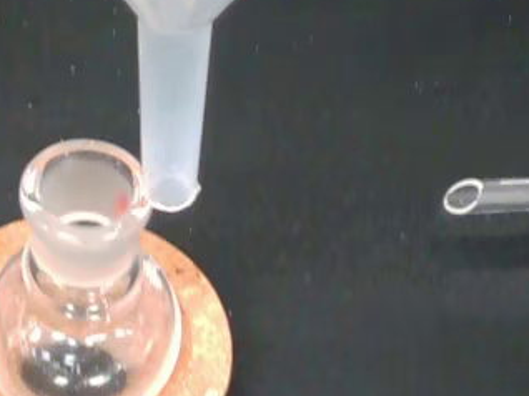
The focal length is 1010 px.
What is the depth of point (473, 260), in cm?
34.0
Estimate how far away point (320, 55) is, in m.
0.38
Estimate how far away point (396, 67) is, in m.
0.39
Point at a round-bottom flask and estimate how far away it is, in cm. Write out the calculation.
Pixel: (82, 325)
Edges: (9, 263), (180, 317)
Apparent size = sqrt((180 - 9)^2 + (317 - 263)^2) = 179 px
Physical size ≈ 4.4 cm
Distance from the camera = focal length * physical size / apparent size = 1010 * 4.4 / 179 = 24.8 cm
